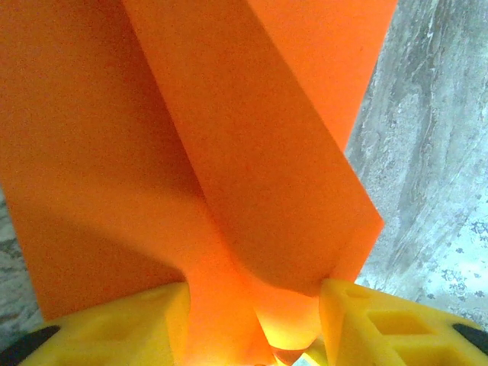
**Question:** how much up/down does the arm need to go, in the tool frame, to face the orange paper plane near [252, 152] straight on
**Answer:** 4.7 cm up

